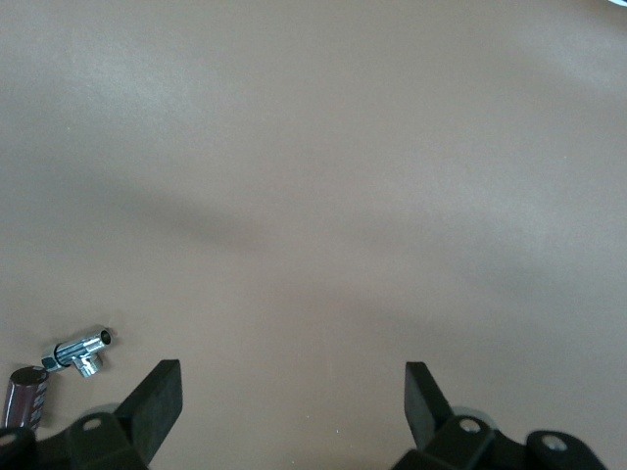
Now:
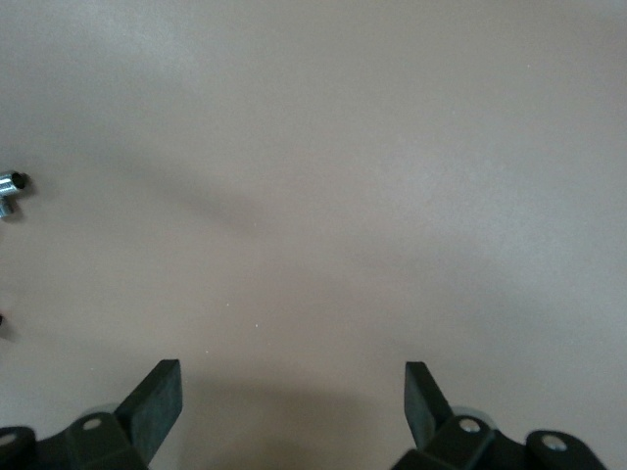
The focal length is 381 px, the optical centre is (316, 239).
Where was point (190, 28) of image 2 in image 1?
[243, 179]
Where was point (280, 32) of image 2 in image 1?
[326, 168]
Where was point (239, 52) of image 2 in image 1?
[290, 191]
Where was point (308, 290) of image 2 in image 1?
[381, 392]
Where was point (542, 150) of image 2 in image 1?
[590, 230]
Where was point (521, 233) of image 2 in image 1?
[581, 309]
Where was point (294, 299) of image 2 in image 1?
[369, 402]
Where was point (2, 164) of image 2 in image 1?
[88, 323]
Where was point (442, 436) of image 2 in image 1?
on the gripper
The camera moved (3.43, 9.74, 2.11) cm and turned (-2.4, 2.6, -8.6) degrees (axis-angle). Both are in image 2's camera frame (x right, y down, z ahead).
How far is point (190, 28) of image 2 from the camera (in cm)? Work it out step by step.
In image 1: (243, 179)
Lens distortion: small
With the camera's turn undone = (243, 179) rotated by (2.4, -2.6, 8.6) degrees = (236, 150)
Shift in y = 150 − 28 = 122 px
Pixels from centre = 150 − 239 = -89 px
Depth = (focal length × move down − pixels from centre × move ahead) / shift = (381 × 9.74 − (-89) × 2.11) / 122 = (3710.94 − (-187.79)) / 122 = 3898.73 / 122 = 32.0 cm
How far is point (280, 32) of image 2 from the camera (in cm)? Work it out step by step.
In image 1: (326, 168)
Lens distortion: small
With the camera's turn undone = (326, 168) rotated by (2.4, -2.6, 8.6) degrees = (321, 152)
Shift in y = 152 − 32 = 120 px
Pixels from centre = 152 − 239 = -87 px
Depth = (focal length × move down − pixels from centre × move ahead) / shift = (381 × 9.74 − (-87) × 2.11) / 120 = (3710.94 − (-183.57)) / 120 = 3894.51 / 120 = 32.5 cm
